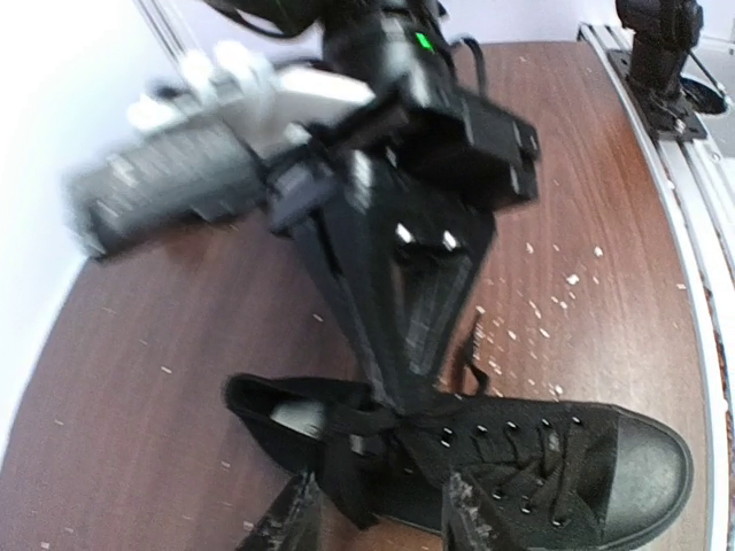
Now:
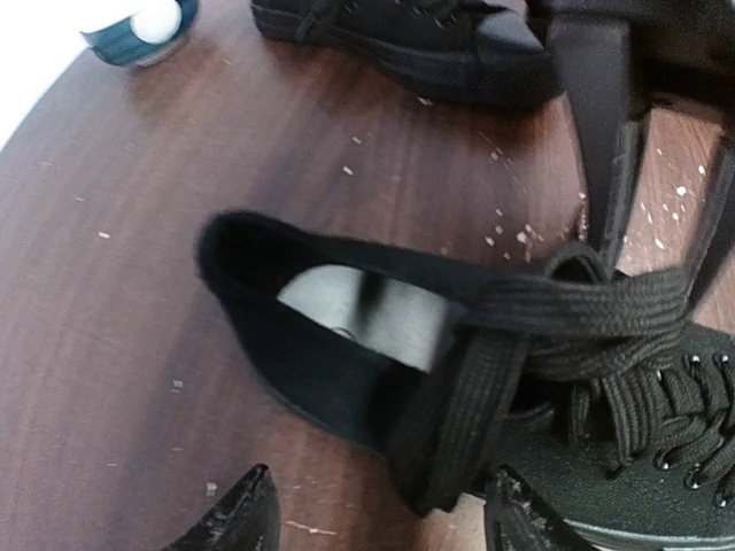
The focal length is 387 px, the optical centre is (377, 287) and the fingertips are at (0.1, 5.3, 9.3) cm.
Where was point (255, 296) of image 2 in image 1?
[258, 417]
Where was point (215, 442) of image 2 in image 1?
[251, 498]
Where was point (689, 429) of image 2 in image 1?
[496, 472]
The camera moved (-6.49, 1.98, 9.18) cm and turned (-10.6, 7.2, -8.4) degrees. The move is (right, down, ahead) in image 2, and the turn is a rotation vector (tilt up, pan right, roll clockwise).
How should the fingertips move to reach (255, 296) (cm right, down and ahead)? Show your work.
Match in image 1: (258, 417)
Lens distortion: too large to triangulate
Depth ≈ 9.6 cm
Right of the camera = (x - centre x) × depth / focal length = (255 - 377) × 9.6 / 387 = -3.0 cm
Down from the camera = (y - centre y) × depth / focal length = (296 - 287) × 9.6 / 387 = 0.2 cm
Offset = (right, down, depth) - fingertips = (-3.0, 0.2, 9.6) - (0.1, 5.3, 9.3) = (-3.1, -5.1, 0.3) cm
Would the fingertips close on that exact spot? no
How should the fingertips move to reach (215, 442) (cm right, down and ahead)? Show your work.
Match in image 1: (251, 498)
Lens distortion: too large to triangulate
Depth ≈ 14.1 cm
Right of the camera ≈ -6.7 cm
Down from the camera ≈ 6.4 cm
Offset = (right, down, depth) - fingertips = (-6.7, 6.4, 14.1) - (0.1, 5.3, 9.3) = (-6.8, 1.1, 4.8) cm
Would the fingertips close on that exact spot? no
